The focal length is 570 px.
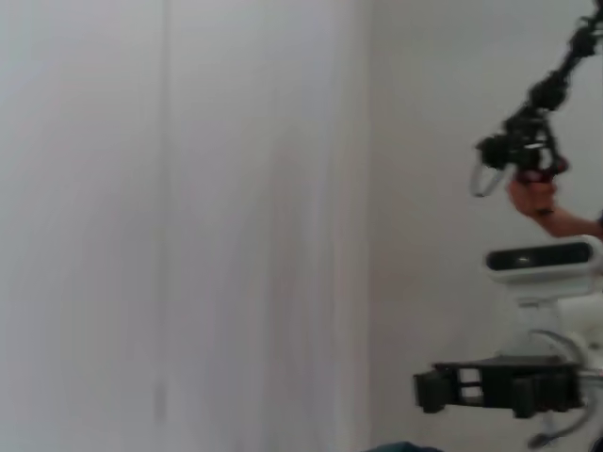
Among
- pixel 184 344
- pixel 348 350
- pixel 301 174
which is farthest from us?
pixel 348 350

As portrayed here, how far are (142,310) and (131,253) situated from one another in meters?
0.070

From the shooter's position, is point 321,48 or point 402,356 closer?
point 321,48

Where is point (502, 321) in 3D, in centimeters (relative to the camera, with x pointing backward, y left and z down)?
(-158.6, -56.8, 25.6)

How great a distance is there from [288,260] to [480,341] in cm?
76.0

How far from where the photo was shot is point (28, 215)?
0.498 metres

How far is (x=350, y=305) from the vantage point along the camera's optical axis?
160.4cm

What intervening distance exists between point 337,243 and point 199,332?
0.739 m

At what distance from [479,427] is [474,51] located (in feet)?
3.512

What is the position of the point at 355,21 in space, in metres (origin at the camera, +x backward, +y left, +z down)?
(-1.665, -0.174, -0.599)

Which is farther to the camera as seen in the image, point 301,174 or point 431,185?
point 431,185

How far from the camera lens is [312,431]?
125.4 centimetres

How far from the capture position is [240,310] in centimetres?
90.7

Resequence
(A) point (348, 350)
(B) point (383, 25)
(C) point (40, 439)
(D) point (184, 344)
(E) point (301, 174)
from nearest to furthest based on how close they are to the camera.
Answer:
(C) point (40, 439) < (D) point (184, 344) < (E) point (301, 174) < (A) point (348, 350) < (B) point (383, 25)

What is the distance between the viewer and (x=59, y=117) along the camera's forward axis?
535 mm

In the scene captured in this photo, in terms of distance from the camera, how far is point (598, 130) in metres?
1.548

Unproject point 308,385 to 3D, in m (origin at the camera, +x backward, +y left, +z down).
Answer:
(-1.234, -0.028, 0.338)

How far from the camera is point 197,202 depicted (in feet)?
2.547

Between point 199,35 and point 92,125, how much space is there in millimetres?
275

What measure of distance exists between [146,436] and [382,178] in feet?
4.057

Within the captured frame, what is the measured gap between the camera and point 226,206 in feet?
2.823

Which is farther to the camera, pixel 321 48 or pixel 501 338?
pixel 501 338

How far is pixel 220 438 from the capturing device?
0.845 m
